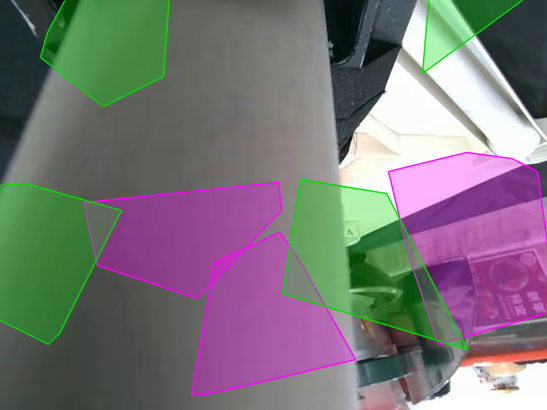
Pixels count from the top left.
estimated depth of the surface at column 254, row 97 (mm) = 54
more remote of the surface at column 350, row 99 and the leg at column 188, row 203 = surface at column 350, row 99
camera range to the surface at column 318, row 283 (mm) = 48
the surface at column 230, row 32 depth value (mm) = 58
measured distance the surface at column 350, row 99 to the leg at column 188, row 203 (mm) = 44
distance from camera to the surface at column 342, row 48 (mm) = 66
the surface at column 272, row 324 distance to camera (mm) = 45
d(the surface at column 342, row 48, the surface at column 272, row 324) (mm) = 52
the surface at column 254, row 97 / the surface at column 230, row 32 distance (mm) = 14
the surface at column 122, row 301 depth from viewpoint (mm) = 44
